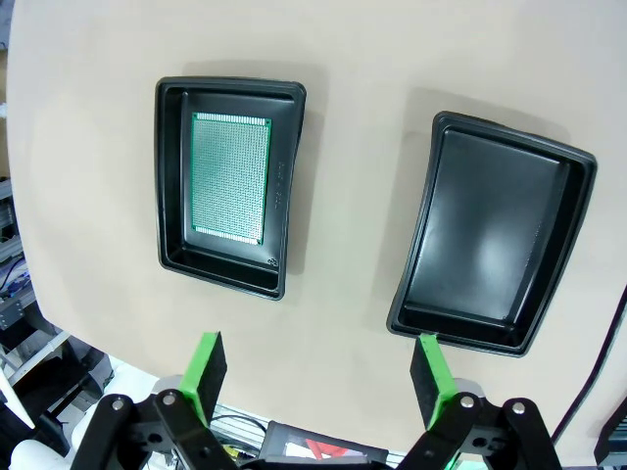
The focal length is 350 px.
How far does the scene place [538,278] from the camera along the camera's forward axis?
26.9 cm

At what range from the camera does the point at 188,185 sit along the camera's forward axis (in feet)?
1.084

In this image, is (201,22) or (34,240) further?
(34,240)

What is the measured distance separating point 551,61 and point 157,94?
0.334 metres

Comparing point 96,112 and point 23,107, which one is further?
point 23,107

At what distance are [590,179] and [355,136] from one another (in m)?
0.196

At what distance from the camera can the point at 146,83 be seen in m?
0.300

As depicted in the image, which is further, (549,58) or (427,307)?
(427,307)

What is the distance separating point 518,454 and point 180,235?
1.145ft

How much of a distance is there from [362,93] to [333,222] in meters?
0.114

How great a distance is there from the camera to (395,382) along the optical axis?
0.359 m

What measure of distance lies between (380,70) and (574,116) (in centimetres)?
16.7

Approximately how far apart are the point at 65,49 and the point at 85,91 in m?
0.077

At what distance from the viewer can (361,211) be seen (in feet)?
0.977

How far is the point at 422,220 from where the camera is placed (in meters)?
0.256

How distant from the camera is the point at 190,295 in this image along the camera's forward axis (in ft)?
1.262

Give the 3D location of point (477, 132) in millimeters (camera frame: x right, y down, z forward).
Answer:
(123, -83, 233)

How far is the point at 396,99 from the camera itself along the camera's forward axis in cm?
25.5

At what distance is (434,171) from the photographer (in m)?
0.242

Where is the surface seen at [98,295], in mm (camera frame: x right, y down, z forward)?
(-309, 73, 438)

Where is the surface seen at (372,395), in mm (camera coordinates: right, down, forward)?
(69, 173, 374)

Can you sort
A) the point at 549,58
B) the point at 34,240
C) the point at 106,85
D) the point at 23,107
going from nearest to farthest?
the point at 549,58 → the point at 106,85 → the point at 23,107 → the point at 34,240

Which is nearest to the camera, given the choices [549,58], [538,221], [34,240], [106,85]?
[549,58]
